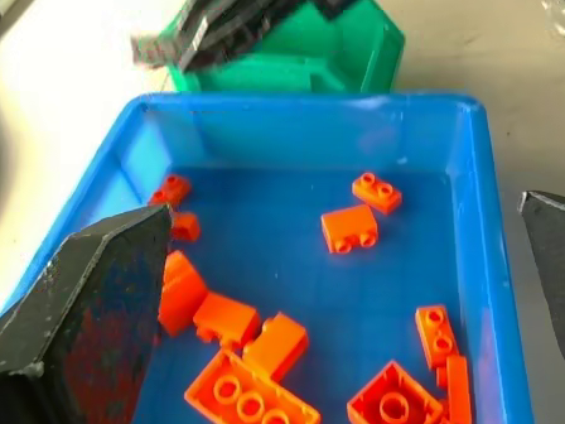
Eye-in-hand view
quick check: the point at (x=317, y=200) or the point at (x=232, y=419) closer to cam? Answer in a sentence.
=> Comparing how far the point at (x=317, y=200) and the point at (x=232, y=419) are from the camera, the nearer is the point at (x=232, y=419).
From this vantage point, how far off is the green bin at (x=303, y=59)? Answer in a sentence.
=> Relative to the camera, the green bin at (x=303, y=59) sits at a depth of 33.0 cm.
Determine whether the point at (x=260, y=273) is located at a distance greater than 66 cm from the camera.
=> No.
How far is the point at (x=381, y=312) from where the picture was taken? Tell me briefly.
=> The depth of the point at (x=381, y=312) is 26.9 cm.
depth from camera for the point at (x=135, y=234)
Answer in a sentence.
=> Relative to the camera, the point at (x=135, y=234) sits at a depth of 8.2 cm.
